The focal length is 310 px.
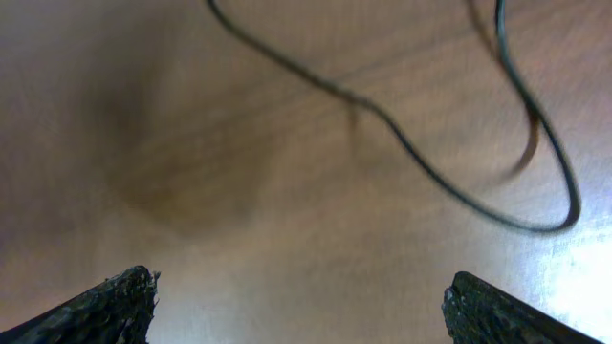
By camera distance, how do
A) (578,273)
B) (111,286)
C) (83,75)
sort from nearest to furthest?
(111,286), (578,273), (83,75)

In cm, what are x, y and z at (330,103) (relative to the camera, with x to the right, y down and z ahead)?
(2.0, -4.9, 22.5)

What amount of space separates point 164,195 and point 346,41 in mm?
187

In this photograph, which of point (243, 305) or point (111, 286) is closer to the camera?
point (111, 286)

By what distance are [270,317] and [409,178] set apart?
14.9 cm

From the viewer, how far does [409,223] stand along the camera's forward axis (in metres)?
0.215

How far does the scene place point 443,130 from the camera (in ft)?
0.687

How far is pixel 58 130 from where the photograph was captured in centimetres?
28.0

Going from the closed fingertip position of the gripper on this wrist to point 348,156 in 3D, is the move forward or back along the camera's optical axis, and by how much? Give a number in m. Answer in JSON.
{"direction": "forward", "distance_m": 0.129}

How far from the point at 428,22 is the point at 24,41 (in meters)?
0.354

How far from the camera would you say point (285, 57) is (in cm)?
23.2

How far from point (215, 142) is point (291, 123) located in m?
0.063

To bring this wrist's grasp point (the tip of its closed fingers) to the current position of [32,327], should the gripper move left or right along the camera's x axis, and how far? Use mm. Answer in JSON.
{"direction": "left", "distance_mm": 51}

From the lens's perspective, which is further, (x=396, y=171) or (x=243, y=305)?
(x=243, y=305)

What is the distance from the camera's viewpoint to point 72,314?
6.4 centimetres

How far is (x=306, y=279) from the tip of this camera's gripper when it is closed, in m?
0.145

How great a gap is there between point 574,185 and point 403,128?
0.111 meters

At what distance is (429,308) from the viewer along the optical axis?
0.701ft

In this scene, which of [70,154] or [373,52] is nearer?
[373,52]

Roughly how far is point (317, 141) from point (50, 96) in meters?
0.253

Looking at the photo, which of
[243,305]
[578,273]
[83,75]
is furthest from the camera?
[83,75]

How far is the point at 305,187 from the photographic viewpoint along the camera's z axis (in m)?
0.231

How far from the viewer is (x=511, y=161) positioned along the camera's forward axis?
0.659ft

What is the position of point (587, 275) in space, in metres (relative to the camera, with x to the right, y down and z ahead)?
(0.178, 0.066, 0.193)

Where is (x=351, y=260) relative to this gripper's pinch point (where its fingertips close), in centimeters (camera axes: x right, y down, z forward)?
(3.5, 3.0, 13.0)

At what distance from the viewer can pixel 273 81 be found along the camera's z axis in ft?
0.769

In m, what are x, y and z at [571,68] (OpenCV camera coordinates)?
(0.168, -0.064, 0.192)
